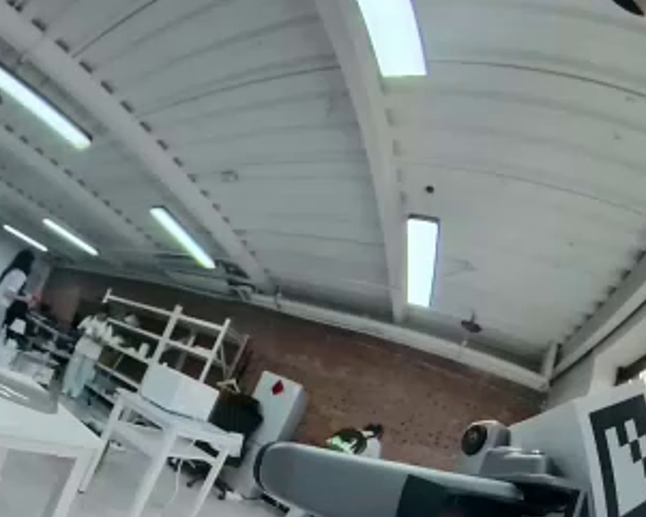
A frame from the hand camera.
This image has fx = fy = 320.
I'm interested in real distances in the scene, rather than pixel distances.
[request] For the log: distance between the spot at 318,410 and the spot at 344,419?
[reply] About 0.34 meters apart.
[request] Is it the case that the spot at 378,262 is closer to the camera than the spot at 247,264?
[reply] yes
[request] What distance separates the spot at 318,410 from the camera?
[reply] Looks like 3.89 meters.
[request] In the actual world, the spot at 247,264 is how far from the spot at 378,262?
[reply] Around 1.70 meters, point to point.
